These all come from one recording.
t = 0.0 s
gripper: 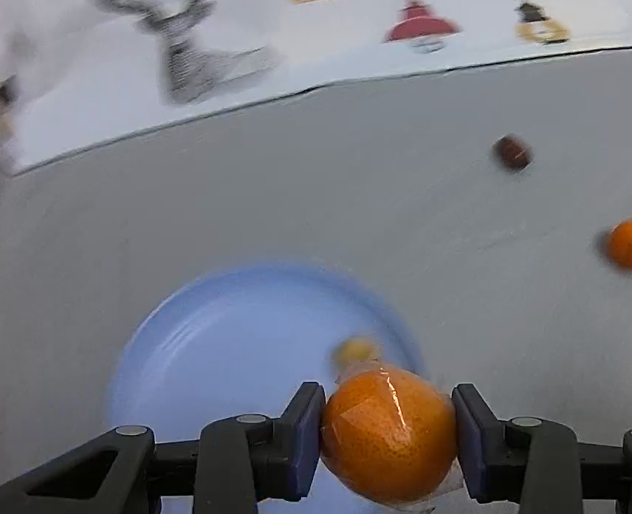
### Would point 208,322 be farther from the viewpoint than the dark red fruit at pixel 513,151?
No

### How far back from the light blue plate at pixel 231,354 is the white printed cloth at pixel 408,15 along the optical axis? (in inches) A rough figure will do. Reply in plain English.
by 7 inches

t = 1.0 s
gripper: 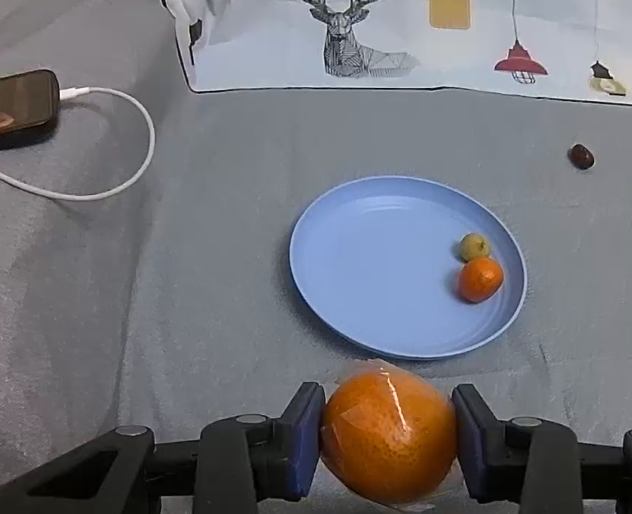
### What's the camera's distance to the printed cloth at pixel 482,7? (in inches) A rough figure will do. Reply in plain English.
The printed cloth at pixel 482,7 sits about 27 inches away.

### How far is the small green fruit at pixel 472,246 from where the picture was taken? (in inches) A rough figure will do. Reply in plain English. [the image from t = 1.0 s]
Roughly 18 inches.

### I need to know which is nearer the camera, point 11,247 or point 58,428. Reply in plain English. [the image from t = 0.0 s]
Looks like point 58,428.

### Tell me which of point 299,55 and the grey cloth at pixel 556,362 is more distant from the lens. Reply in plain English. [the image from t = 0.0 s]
Farther: point 299,55

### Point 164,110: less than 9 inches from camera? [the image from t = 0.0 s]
No

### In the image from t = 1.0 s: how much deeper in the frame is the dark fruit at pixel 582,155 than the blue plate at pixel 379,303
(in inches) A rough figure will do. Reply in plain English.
The gap is 5 inches.

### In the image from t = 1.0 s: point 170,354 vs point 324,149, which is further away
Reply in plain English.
Point 324,149 is farther.

